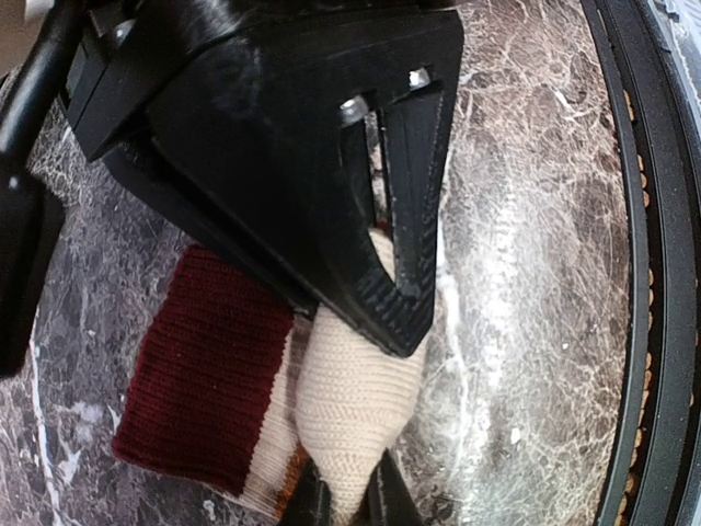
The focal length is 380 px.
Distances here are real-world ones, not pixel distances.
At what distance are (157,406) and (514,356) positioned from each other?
110mm

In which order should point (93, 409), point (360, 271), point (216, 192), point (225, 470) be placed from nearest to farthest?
point (216, 192), point (360, 271), point (225, 470), point (93, 409)

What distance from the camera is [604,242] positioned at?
4.56 inches

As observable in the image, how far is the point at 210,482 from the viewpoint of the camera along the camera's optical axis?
0.299 feet

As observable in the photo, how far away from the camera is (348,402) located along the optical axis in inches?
3.04

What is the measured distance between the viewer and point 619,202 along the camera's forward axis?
0.389ft

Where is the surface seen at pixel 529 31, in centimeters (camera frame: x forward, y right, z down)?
(14.0, 9.0, -11.1)

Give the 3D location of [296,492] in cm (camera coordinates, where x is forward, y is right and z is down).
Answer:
(6.7, -0.9, 4.6)

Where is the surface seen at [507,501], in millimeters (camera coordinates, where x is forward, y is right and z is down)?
(99, 55, 78)

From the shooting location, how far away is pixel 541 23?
0.464 ft

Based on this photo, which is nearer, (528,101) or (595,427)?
(595,427)

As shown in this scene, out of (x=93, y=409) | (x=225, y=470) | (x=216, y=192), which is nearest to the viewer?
(x=216, y=192)

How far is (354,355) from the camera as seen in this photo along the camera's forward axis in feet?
0.27

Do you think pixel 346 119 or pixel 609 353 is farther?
pixel 609 353

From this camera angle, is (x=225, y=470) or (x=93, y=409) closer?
(x=225, y=470)

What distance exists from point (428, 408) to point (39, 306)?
0.16 meters

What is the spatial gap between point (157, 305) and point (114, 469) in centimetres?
6.7

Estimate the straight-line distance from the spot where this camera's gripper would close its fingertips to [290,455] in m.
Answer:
0.02

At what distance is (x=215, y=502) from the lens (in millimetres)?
106

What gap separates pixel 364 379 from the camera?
0.260 ft

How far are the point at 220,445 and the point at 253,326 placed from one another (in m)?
0.04

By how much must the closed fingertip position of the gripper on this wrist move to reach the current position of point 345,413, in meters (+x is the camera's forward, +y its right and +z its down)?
(-0.014, -0.001, -0.020)

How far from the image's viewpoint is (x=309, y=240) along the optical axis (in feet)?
0.17

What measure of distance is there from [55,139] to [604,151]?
257 millimetres

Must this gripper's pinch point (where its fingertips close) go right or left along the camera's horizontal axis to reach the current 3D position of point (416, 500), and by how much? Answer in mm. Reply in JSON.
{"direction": "right", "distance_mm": 22}

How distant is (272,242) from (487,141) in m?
0.11

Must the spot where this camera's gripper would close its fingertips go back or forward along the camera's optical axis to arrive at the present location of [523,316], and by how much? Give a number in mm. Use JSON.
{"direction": "forward", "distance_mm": 22}
